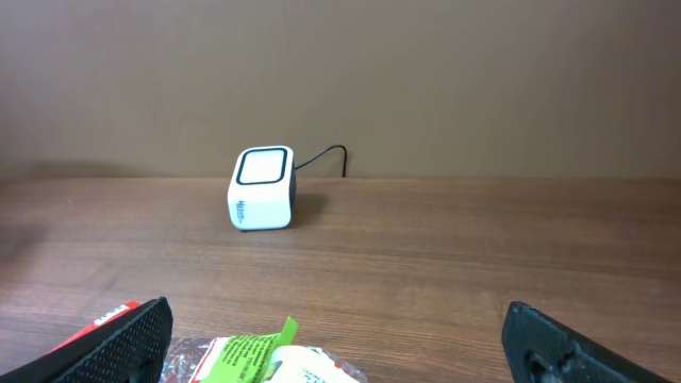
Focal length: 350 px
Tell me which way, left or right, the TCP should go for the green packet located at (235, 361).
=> Left, that's it.
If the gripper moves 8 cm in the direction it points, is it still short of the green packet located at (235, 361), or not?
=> yes
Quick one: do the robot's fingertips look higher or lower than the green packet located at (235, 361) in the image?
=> In the image, the robot's fingertips appear higher than the green packet located at (235, 361).
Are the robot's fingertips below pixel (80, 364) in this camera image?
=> No.
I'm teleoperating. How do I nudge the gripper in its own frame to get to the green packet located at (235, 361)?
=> It's 7.7 cm left, 15.4 cm down and 11.0 cm forward in the gripper's frame.
